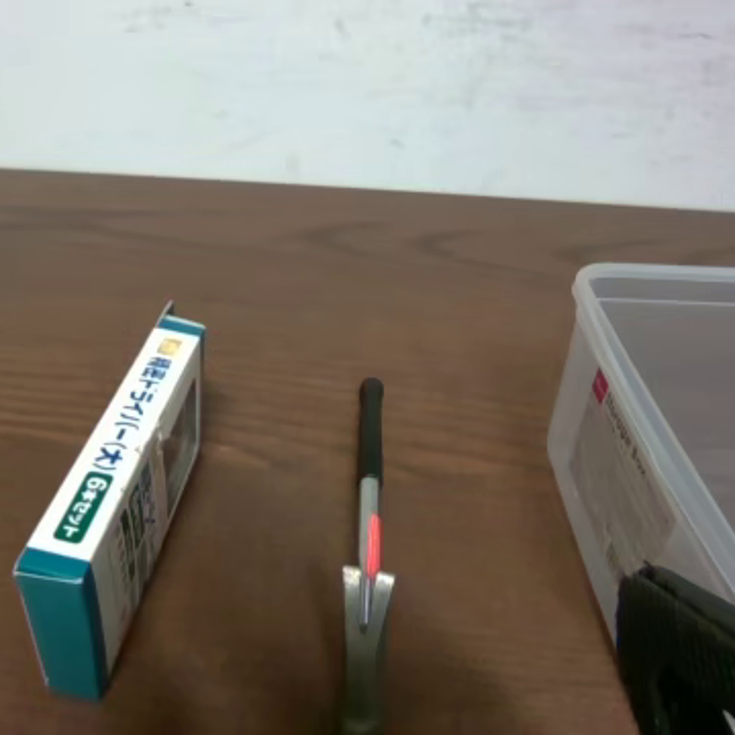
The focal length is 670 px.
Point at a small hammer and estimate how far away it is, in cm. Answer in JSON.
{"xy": [368, 540], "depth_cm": 26.3}
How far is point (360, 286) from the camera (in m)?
0.467
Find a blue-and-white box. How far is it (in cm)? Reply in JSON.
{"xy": [119, 501], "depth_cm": 21.6}
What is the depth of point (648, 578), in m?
0.086
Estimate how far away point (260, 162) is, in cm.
58.9
